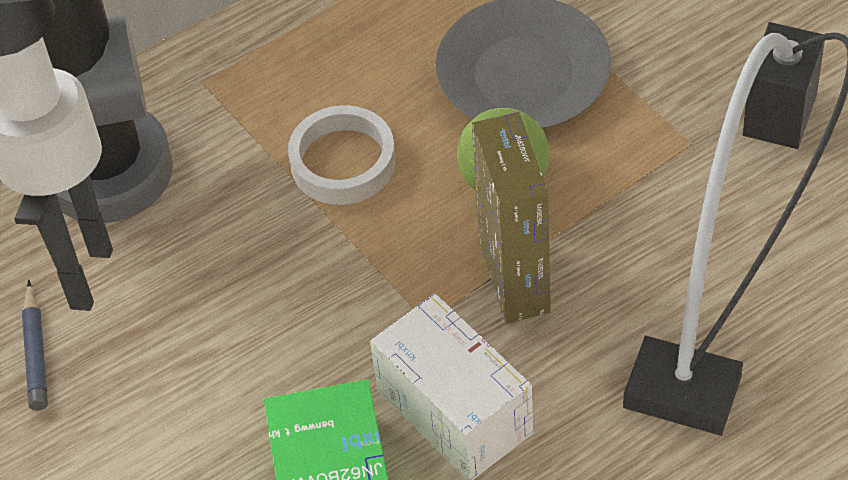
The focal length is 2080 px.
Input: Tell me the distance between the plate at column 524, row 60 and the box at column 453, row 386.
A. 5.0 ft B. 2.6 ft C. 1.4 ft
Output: C. 1.4 ft
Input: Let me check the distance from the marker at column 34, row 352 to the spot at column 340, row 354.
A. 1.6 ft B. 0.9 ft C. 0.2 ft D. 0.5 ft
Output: B. 0.9 ft
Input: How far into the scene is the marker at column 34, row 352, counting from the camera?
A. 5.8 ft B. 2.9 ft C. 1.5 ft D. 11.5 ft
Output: A. 5.8 ft
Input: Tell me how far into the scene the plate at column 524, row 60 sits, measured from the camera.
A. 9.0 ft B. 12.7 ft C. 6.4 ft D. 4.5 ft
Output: C. 6.4 ft
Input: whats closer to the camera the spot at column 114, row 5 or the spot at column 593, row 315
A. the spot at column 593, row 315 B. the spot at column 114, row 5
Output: A. the spot at column 593, row 315
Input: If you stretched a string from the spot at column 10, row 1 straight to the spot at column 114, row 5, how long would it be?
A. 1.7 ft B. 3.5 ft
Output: B. 3.5 ft
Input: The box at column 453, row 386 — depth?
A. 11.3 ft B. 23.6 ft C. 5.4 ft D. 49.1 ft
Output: C. 5.4 ft
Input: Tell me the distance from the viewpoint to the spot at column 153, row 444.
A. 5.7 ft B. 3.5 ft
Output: A. 5.7 ft
